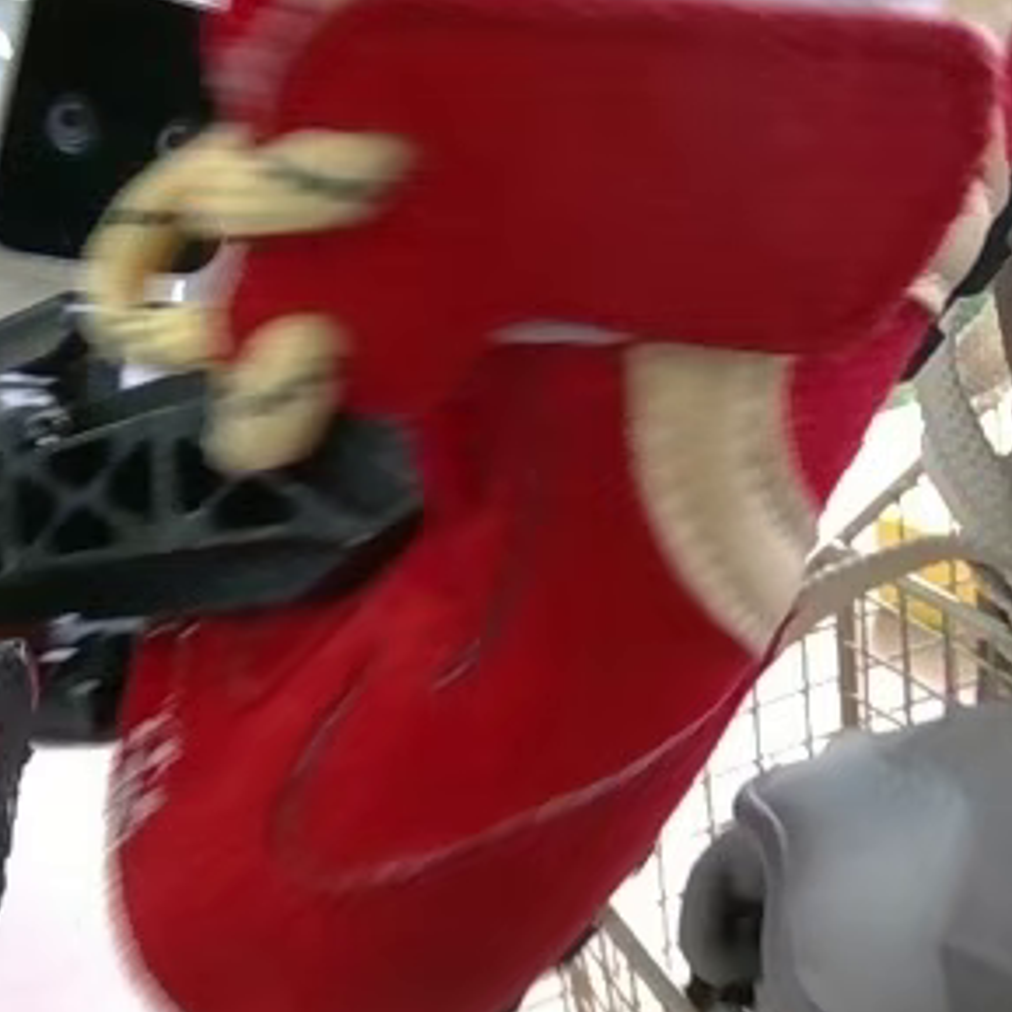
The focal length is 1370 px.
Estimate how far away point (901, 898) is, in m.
0.159
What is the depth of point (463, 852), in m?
0.107
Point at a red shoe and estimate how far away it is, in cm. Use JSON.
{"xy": [747, 43], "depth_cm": 7.4}
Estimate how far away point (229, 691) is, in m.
0.138
